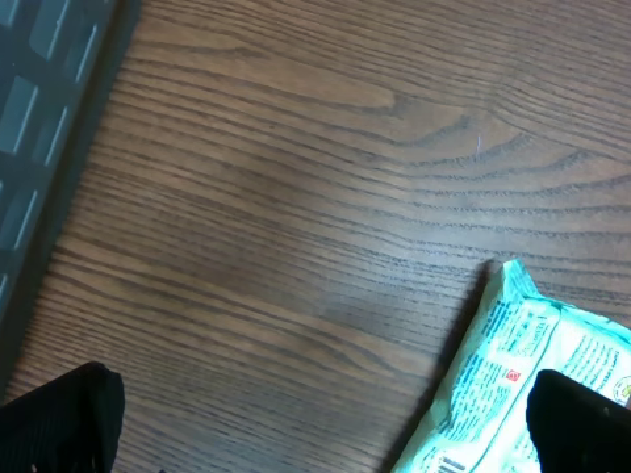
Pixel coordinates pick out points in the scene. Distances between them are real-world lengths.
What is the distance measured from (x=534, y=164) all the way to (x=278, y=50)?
14.5cm

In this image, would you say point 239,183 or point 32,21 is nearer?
point 32,21

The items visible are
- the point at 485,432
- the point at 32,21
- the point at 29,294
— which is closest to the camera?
the point at 32,21

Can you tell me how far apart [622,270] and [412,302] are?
10.7cm

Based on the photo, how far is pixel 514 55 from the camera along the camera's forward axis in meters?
0.219

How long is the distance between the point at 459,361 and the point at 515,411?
0.031m

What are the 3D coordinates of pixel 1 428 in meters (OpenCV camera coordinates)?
(-0.048, 0.029, 0.065)

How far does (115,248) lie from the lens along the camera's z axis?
0.717 ft

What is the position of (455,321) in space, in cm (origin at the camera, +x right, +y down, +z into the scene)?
(7.0, 4.2, 21.1)

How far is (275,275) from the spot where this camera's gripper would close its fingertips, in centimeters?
12.3

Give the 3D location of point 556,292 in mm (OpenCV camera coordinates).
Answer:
(121, 28, 211)

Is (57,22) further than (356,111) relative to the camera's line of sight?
No

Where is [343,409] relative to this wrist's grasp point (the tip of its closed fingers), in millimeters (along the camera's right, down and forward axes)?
(14, 52, 115)

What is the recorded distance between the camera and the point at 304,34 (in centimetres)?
22.3

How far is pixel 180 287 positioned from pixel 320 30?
0.495 feet

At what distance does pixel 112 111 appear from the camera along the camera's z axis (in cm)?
22.3

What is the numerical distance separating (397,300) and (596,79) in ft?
0.505

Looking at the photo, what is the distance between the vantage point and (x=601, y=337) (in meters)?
0.179

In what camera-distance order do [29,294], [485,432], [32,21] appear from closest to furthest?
[32,21]
[485,432]
[29,294]

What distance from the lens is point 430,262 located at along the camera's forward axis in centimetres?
21.4

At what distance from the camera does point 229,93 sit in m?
0.222

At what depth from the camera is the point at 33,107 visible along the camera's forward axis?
6.21 inches

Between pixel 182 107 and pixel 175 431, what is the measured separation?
6.49 inches

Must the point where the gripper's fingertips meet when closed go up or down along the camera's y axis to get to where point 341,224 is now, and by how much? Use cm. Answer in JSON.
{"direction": "up", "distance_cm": 4.0}

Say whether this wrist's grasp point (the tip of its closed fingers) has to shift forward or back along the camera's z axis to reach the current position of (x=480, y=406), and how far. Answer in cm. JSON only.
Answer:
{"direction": "forward", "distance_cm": 9.0}

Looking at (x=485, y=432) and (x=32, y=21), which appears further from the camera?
(x=485, y=432)

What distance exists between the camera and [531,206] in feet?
0.701
